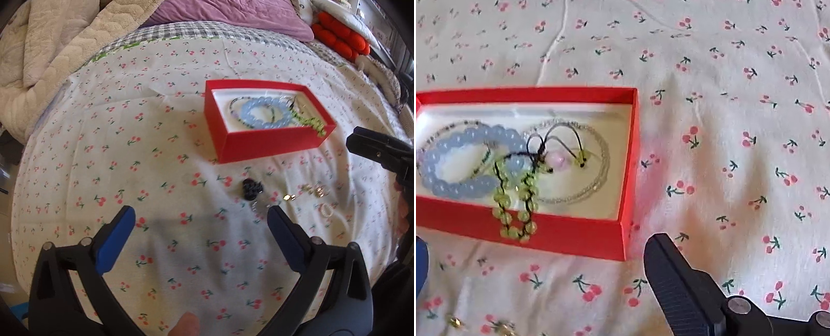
Estimate the distance that separates the red rectangular cardboard box seen at column 514, row 230 and point column 417, row 85. I need it in cm.
=> 24.6 centimetres.
In three-dimensional space, how far apart are point column 467, row 0 and point column 677, row 98? I need it in cm.
=> 29.6 centimetres.
When you look at this photo, can you tell me which of the two, the red rectangular cardboard box seen at column 514, row 230 or point column 482, row 105, is positioned farther away from the camera that took it?
=> Point column 482, row 105.
